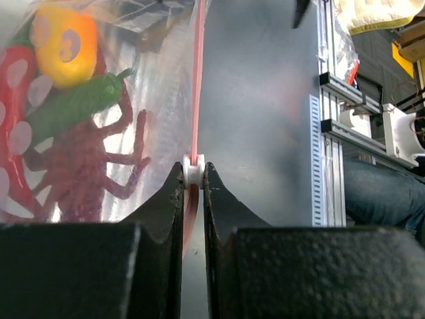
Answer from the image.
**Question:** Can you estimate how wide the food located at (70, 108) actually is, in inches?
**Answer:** approx. 1.2 in

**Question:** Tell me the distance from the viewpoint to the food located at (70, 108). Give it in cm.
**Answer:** approx. 27.4 cm

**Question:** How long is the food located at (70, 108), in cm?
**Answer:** approx. 9.0 cm

